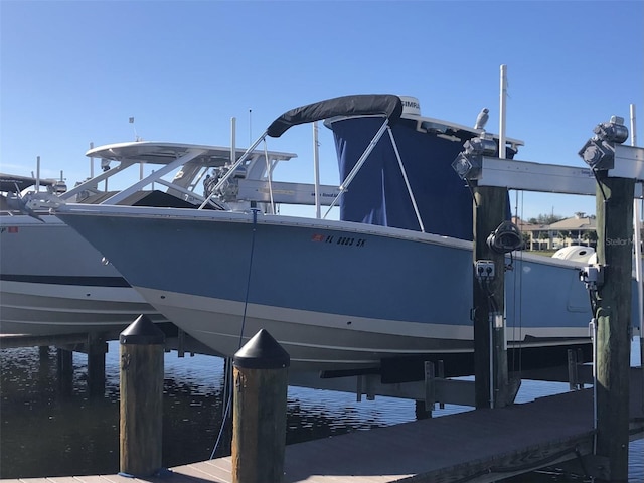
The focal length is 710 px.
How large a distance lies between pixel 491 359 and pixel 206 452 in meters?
4.37

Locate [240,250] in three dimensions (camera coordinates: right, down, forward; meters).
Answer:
(-0.84, 0.09, 7.36)

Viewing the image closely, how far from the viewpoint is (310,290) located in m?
7.61

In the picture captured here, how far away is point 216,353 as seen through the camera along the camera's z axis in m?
10.0

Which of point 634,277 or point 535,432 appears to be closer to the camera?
point 535,432

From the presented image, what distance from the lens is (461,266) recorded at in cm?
830

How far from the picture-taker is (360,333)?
790 cm

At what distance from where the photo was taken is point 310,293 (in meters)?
7.61

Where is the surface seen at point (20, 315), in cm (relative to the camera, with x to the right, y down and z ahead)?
(-515, 126, 1209)

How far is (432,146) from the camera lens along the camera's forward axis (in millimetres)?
9008

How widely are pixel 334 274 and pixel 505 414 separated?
90.2 inches

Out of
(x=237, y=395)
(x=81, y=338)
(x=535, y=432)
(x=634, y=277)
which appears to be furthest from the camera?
(x=81, y=338)

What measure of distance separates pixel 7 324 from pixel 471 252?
839 cm

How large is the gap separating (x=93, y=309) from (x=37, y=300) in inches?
35.6

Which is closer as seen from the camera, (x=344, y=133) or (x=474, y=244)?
(x=474, y=244)

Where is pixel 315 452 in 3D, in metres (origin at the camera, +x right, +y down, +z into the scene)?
(-0.05, 1.76, 5.90)

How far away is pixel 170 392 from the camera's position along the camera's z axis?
1345cm

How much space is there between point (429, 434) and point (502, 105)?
11.8 ft

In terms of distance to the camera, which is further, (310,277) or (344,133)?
(344,133)

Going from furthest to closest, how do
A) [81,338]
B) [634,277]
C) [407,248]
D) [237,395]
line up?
[81,338] → [634,277] → [407,248] → [237,395]

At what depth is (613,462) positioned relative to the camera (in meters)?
6.52

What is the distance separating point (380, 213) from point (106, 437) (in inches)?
202

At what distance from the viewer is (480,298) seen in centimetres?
753
